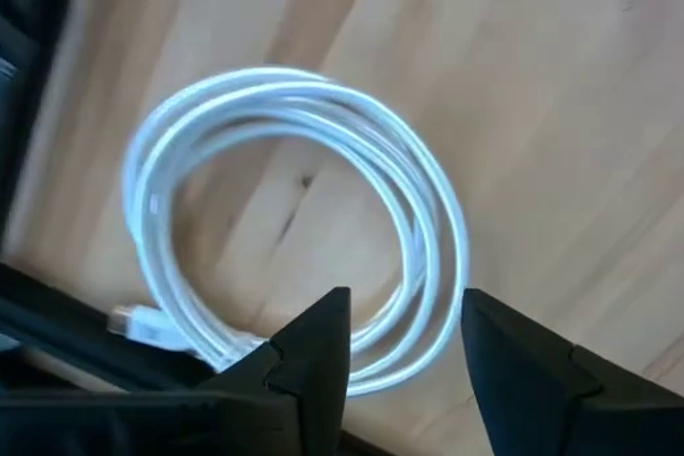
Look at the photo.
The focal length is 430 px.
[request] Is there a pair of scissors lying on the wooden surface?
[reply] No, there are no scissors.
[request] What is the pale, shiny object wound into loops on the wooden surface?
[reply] It is a coiled cable with a connector at its end.
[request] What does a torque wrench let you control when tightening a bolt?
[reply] It lets you control how much twisting force is applied to the bolt.
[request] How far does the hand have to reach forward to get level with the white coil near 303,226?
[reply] I'd say 9.5 centimetres.
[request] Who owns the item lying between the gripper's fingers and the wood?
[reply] I can't tell who owns it from the photo.
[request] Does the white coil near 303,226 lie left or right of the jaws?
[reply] Easy: left.
